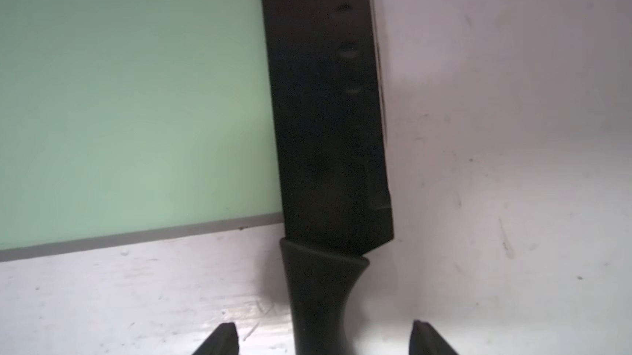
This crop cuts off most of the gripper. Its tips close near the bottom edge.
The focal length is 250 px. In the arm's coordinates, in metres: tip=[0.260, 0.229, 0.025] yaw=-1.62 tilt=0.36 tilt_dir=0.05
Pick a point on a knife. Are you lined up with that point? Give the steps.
Knife: at (319, 26)
Where the gripper would land: (322, 335)
Error right in the picture ≈ -0.002 m
Error up in the picture ≈ 0.114 m
Picture right, in the arm's axes = (cos(yaw), sin(yaw)) = (cos(-1.62), sin(-1.62)) = (-0.049, -0.999)
Picture up, in the arm's axes = (-sin(yaw), cos(yaw)) = (0.999, -0.049)
Move = error right × picture right + error up × picture up = -0.002 × (-0.049, -0.999) + 0.114 × (0.999, -0.049) = (0.114, -0.004) m
Goal = tip + move = (0.260, 0.229) + (0.114, -0.004) = (0.374, 0.225) m
Distance to move = √(0.114² + (-0.004)²) = 0.114 m
Lined up (within 0.02 m)? 0.114 ≥ 0.02, so no
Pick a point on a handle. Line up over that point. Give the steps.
Handle: at (324, 272)
Where the gripper would land: (322, 335)
Error right in the picture ≈ 0.001 m
Error up in the picture ≈ 0.024 m
Picture right, in the arm's axes = (cos(yaw), sin(yaw)) = (cos(-1.62), sin(-1.62)) = (-0.049, -0.999)
Picture up, in the arm's axes = (-sin(yaw), cos(yaw)) = (0.999, -0.049)
Move = error right × picture right + error up × picture up = 0.001 × (-0.049, -0.999) + 0.024 × (0.999, -0.049) = (0.024, -0.002) m
Goal = tip + move = (0.260, 0.229) + (0.024, -0.002) = (0.284, 0.227) m
Distance to move = √(0.024² + (-0.002)²) = 0.024 m
Lined up before the move (within 0.02 m)? 0.024 ≥ 0.02, so no
